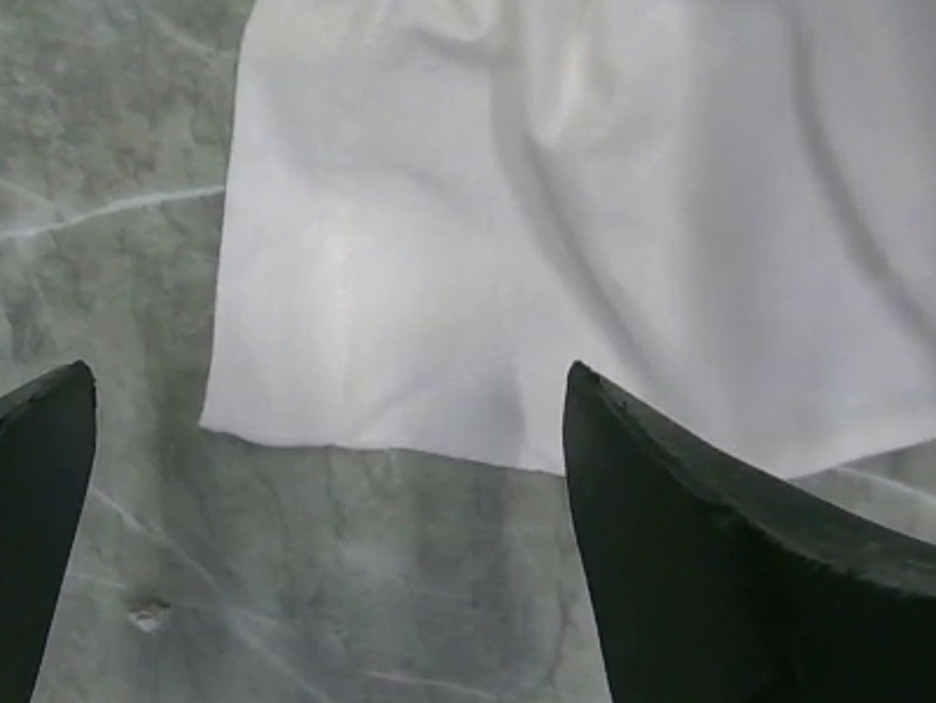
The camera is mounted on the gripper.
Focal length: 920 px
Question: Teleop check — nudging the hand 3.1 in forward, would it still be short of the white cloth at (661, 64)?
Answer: no

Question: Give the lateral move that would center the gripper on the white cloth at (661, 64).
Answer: right: 57 mm

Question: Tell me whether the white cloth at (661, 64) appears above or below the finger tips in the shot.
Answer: above

